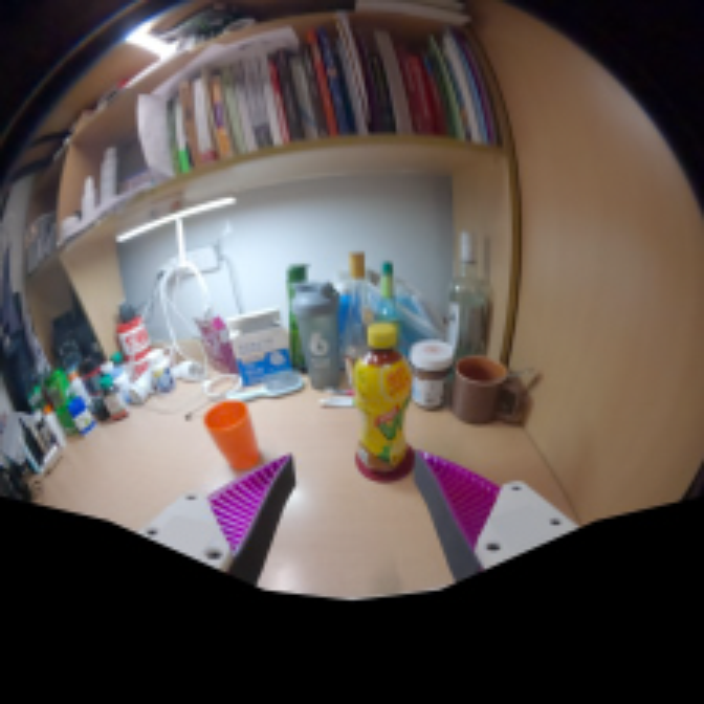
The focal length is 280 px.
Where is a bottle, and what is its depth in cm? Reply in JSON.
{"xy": [381, 378], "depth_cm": 29.0}
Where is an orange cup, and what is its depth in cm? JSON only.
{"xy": [243, 444], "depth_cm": 36.9}
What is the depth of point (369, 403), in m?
0.303
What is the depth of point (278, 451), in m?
0.424
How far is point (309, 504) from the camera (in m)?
0.329
